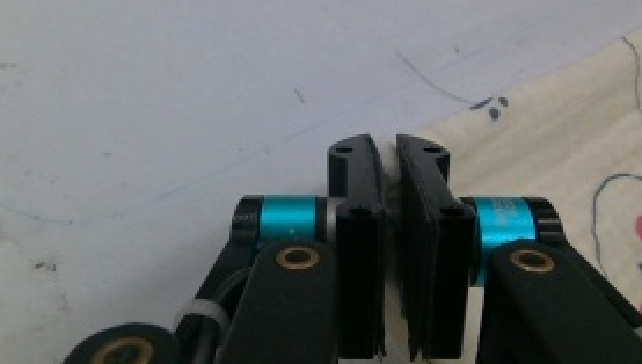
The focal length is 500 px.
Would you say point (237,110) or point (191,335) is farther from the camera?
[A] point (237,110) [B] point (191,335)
[A] point (237,110)
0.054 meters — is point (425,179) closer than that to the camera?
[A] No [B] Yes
[A] No
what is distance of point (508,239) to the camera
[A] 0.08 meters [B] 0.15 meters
[A] 0.08 meters
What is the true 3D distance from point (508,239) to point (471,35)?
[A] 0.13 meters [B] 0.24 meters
[A] 0.13 meters
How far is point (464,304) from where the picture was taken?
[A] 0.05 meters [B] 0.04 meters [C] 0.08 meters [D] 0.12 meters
[C] 0.08 meters
